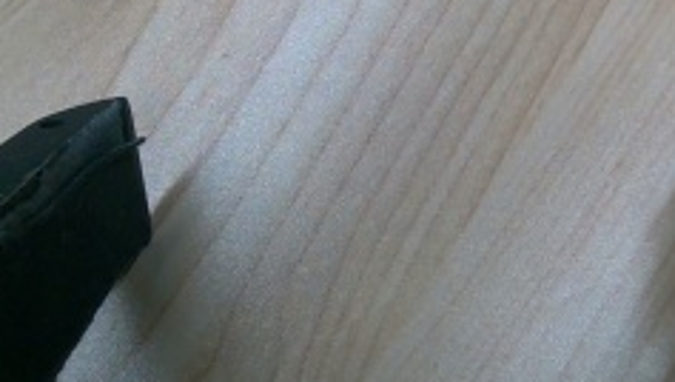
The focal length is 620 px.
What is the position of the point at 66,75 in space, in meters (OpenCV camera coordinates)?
(-0.046, -0.020, 0.110)

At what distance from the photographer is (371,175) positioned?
99 millimetres

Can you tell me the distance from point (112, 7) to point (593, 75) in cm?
8.6

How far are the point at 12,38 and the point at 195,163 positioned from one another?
4.2 centimetres

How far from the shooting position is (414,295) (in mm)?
93

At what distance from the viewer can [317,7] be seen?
0.110 metres

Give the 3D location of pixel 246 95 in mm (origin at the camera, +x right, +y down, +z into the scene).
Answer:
(-15, -16, 105)

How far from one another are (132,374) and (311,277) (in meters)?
0.028

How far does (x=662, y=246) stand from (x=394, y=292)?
42 millimetres

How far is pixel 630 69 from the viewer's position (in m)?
0.100

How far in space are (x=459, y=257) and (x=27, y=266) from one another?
0.186 feet

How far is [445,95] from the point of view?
0.335 ft

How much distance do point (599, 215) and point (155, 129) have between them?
0.073 metres

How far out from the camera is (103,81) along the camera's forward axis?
109mm

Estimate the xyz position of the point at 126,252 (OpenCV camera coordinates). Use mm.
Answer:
(-28, 8, 89)

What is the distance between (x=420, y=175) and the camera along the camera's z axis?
0.098m

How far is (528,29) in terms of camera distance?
10.4cm

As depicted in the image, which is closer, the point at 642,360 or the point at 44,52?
the point at 642,360

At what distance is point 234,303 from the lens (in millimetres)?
95
